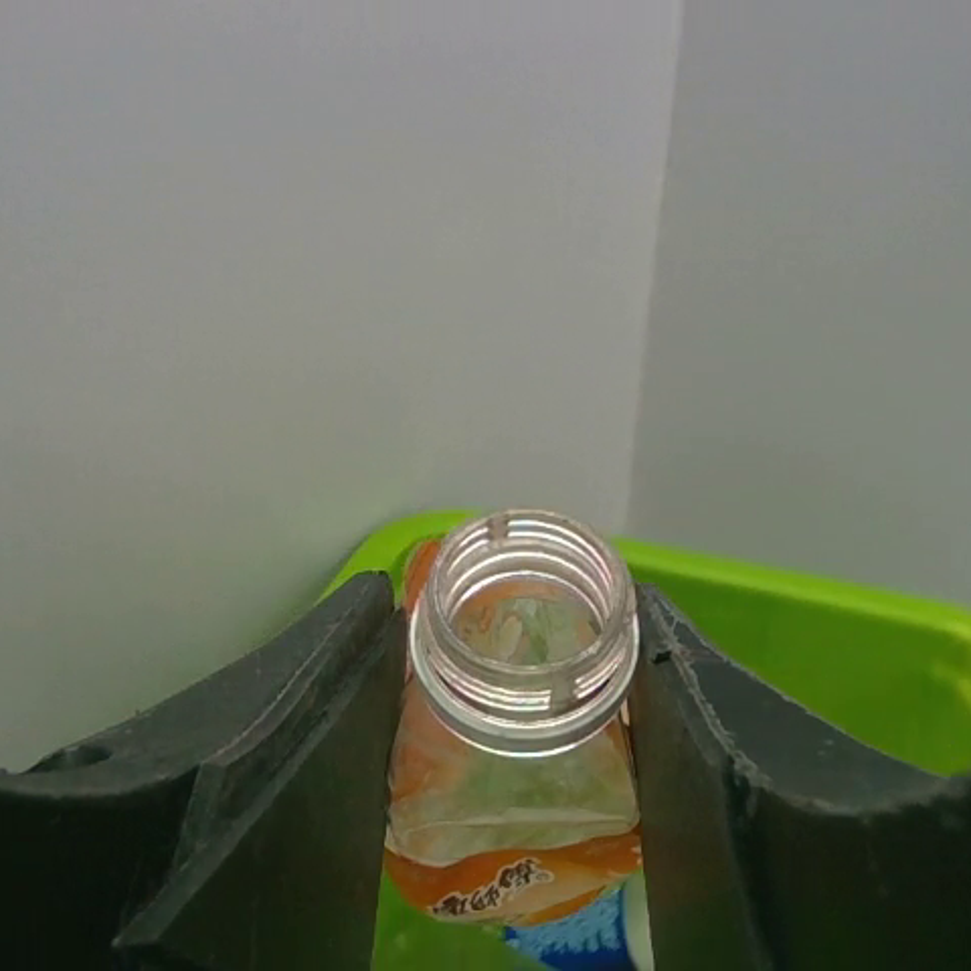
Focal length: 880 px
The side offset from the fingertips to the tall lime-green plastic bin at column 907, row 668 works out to 16.8 centimetres right.
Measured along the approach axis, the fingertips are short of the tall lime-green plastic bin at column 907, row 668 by 10.8 centimetres.
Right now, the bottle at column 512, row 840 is 3.9 centimetres from the gripper tips.
